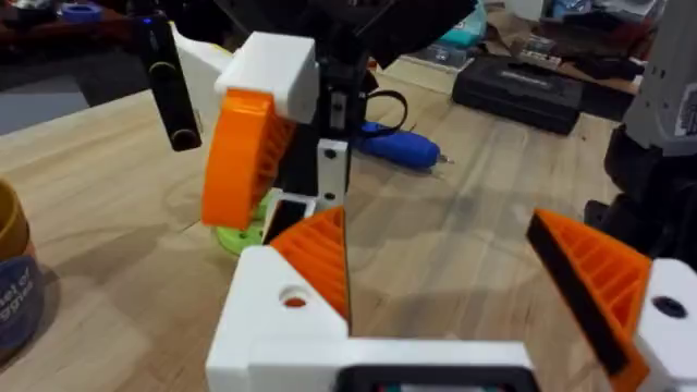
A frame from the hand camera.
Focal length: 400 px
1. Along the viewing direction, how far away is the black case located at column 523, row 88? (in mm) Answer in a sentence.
The distance between the lens and the black case located at column 523, row 88 is 764 millimetres.
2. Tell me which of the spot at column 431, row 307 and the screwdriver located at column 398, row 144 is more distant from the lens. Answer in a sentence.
Of the spot at column 431, row 307 and the screwdriver located at column 398, row 144, the one farther from the camera is the screwdriver located at column 398, row 144.
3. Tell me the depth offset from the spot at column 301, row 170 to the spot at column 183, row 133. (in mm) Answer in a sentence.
The depth gap between the spot at column 301, row 170 and the farther spot at column 183, row 133 is 95 millimetres.
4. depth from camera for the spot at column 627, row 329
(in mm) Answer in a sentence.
The spot at column 627, row 329 has a depth from the camera of 108 millimetres.
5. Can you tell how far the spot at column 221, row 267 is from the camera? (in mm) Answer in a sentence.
The z-distance from the camera to the spot at column 221, row 267 is 374 millimetres.
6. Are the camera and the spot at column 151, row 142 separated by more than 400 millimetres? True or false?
True.
